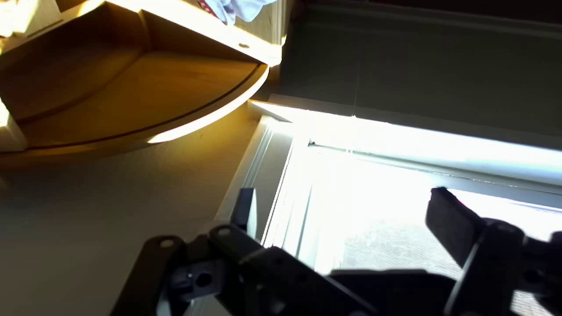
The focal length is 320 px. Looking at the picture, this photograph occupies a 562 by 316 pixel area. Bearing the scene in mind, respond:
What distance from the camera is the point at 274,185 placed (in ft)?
1.863

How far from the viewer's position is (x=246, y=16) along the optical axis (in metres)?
0.595

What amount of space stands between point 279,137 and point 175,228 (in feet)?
0.903

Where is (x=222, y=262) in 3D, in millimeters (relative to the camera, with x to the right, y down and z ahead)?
(-20, 34, 107)

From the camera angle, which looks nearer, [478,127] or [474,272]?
[474,272]

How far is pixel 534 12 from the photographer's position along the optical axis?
1261 mm

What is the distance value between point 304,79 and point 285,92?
0.089 meters

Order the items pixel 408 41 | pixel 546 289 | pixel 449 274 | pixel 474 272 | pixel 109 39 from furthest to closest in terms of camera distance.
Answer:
1. pixel 408 41
2. pixel 109 39
3. pixel 449 274
4. pixel 546 289
5. pixel 474 272

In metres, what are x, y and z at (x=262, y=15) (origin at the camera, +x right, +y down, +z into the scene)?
(-0.041, -0.278, 0.619)

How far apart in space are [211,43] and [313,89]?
0.841 ft

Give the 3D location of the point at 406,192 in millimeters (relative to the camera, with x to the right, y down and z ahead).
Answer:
(251, 66, 657)

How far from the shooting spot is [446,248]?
0.144 meters

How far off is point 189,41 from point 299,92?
0.882 ft

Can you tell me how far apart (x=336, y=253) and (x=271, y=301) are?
49.6 cm

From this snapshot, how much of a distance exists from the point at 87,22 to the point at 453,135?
2.663 feet

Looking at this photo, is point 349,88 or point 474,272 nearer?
point 474,272

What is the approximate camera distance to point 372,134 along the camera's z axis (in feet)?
2.141

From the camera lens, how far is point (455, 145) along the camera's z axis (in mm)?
626

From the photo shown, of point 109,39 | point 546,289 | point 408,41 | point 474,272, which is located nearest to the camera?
point 474,272

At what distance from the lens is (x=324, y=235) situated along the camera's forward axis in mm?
584

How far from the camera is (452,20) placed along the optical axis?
1.200m

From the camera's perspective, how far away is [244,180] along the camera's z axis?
56.9cm

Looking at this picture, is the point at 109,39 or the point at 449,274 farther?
the point at 109,39
